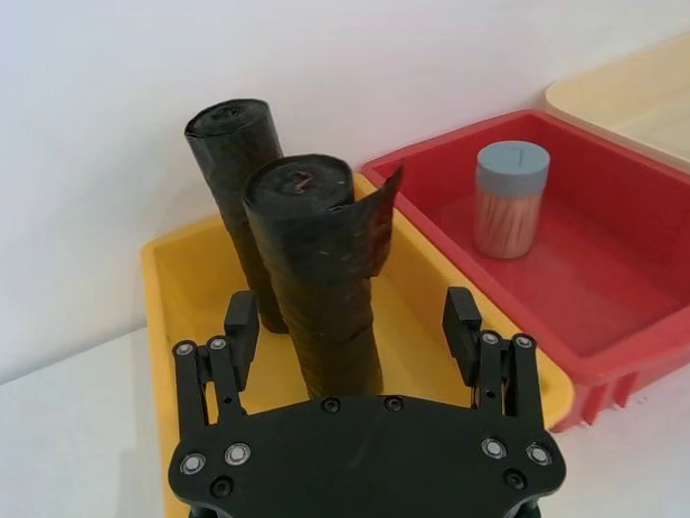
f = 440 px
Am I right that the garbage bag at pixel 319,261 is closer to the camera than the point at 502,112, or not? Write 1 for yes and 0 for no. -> 1
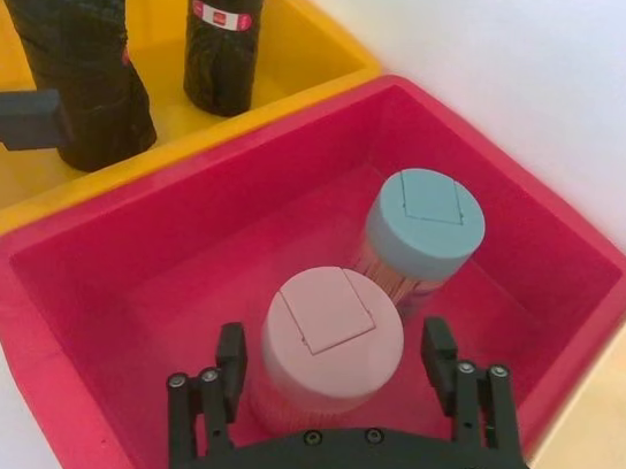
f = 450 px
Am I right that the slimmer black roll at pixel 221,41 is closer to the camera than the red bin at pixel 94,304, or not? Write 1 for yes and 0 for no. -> 0
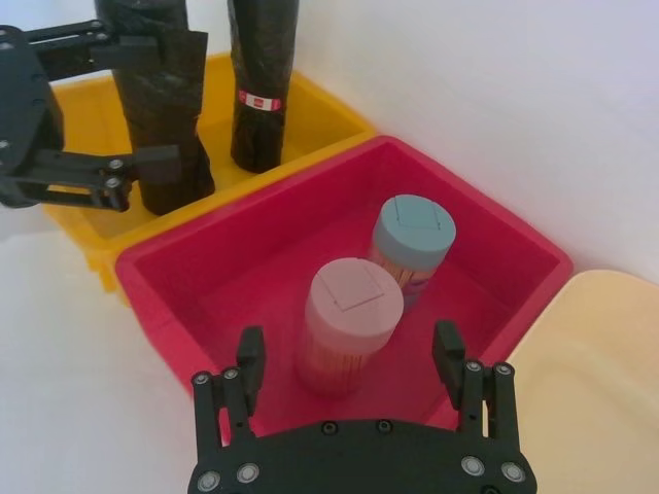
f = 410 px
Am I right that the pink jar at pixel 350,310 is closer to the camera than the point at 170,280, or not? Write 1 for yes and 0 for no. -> 1
